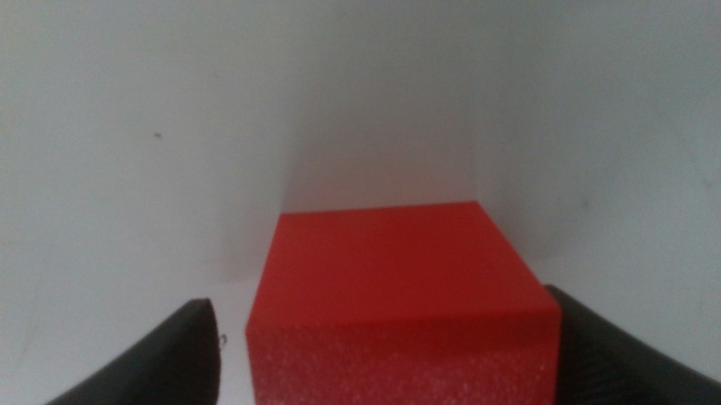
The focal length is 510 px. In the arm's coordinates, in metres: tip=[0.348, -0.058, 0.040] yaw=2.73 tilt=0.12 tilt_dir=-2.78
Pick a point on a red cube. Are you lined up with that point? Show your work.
Red cube: pixel (401, 298)
Going straight down, the gripper lands at: (377, 335)
Error right in the image: about 0.003 m
Error up in the image: about 0.019 m
Image right, in the arm's axes = (cos(yaw), sin(yaw)) = (cos(2.73), sin(2.73)) = (-0.916, 0.400)
Image up, in the arm's axes = (-sin(yaw), cos(yaw)) = (-0.400, -0.916)
Move = error right * image right + error up * image up = 0.003 * (-0.916, 0.400) + 0.019 * (-0.400, -0.916) = (-0.010, -0.016) m
Target = tip + move = (0.348, -0.058) + (-0.010, -0.016) = (0.338, -0.074) m
Length of the move = sqrt((-0.010)^2 + (-0.016)^2) = 0.019 m
Lined up (within 0.02 m)? 0.019 < 0.02, so yes
